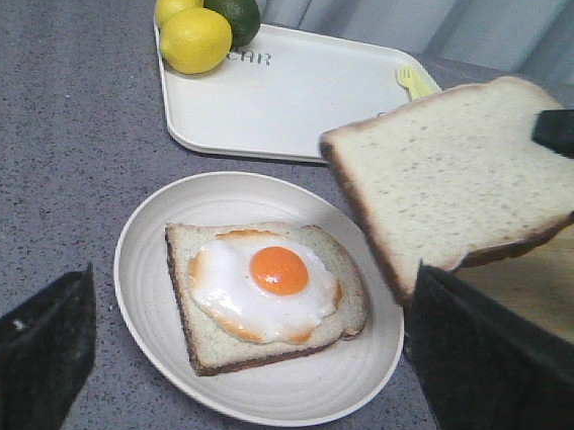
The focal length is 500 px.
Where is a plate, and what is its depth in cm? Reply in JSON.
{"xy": [318, 389], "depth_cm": 30.7}
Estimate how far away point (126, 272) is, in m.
0.314
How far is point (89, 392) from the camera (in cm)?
27.2
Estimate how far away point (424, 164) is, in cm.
28.9
